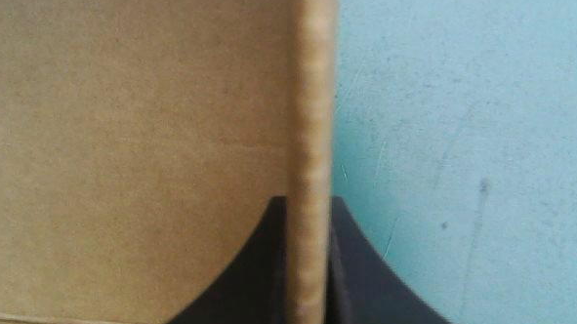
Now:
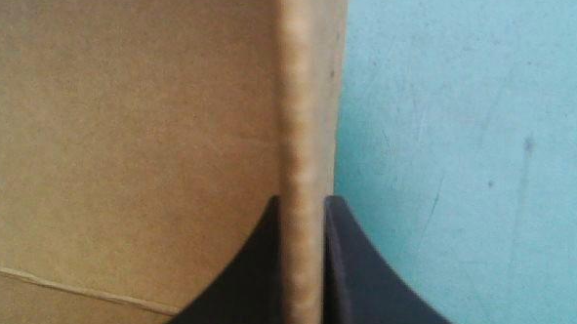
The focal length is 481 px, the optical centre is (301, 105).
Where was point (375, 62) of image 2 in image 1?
[334, 96]
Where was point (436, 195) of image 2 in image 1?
[389, 235]
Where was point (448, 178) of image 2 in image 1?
[402, 217]
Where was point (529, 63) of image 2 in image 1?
[488, 103]
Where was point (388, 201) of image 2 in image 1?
hidden
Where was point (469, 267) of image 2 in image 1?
hidden
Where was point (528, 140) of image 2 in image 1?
[484, 181]
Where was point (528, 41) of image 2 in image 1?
[488, 80]
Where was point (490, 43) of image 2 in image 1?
[450, 81]
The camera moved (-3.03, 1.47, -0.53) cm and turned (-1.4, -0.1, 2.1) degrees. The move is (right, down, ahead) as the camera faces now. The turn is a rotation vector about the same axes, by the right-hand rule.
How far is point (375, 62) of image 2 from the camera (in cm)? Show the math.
Match in image 1: (334, 96)
Lens distortion: small
Without the rotation = (334, 96) rotated by (1.4, 0.1, -2.1) degrees = (334, 83)
Shift in x = 334 − 375 = -41 px
Pixels from centre = 334 − 301 = 33 px
Depth = (focal length × move right − pixels from centre × move ahead) / shift = (481 × (-3.03) − 33 × (-0.53)) / (-41) = (-1457.43 − (-17.49)) / (-41) = -1439.94 / (-41) = 35.1 cm
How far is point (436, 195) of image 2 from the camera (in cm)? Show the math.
Match in image 1: (389, 235)
Lens distortion: small
Without the rotation = (389, 235) rotated by (1.4, 0.1, -2.1) degrees = (394, 219)
Shift in x = 394 − 436 = -42 px
Pixels from centre = 394 − 301 = 93 px
Depth = (focal length × move right − pixels from centre × move ahead) / shift = (481 × (-3.03) − 93 × (-0.53)) / (-42) = (-1457.43 − (-49.29)) / (-42) = -1408.14 / (-42) = 33.5 cm
